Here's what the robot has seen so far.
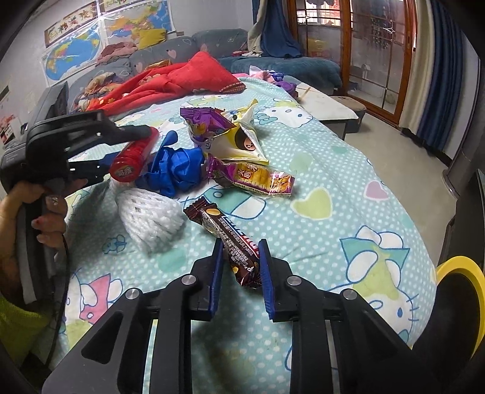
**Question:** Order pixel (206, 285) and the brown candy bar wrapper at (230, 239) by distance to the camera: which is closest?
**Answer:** pixel (206, 285)

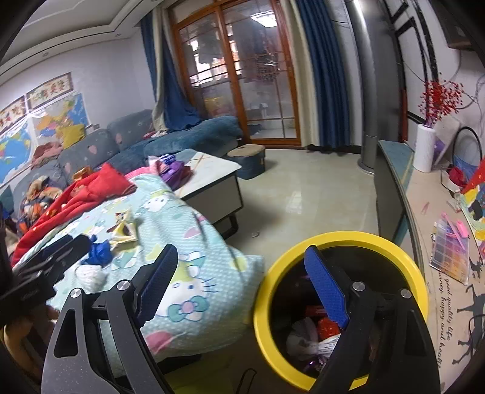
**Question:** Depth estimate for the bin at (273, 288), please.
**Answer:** 24.9 cm

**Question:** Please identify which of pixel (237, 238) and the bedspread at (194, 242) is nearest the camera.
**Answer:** the bedspread at (194, 242)

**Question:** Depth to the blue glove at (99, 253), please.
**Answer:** 26.0 cm

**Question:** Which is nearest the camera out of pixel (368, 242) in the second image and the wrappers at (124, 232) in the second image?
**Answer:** pixel (368, 242) in the second image

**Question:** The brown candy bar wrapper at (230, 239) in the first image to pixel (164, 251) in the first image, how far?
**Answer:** 5.8 cm

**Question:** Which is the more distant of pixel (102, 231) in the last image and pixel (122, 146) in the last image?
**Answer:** pixel (122, 146) in the last image

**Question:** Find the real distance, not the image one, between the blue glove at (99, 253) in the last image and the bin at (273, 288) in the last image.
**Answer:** 31.1 cm

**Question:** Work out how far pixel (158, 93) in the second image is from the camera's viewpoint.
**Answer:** 207.5 cm

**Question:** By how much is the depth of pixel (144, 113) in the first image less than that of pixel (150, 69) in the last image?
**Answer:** 168.7 cm

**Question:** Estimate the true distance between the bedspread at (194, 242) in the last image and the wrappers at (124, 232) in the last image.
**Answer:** 16.6 cm

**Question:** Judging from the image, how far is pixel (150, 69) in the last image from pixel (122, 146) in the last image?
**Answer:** 128.2 cm

